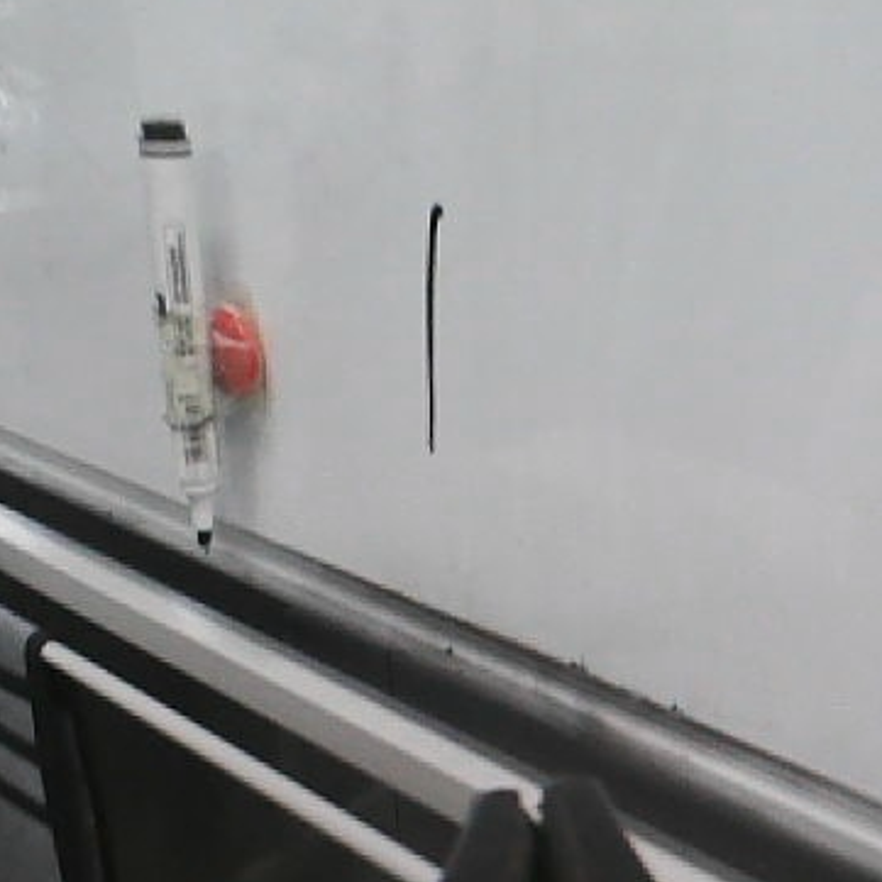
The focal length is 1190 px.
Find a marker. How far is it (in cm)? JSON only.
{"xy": [164, 145], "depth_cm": 35.1}
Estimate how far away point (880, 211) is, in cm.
24.1
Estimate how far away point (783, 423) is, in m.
0.271
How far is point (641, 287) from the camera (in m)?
0.284
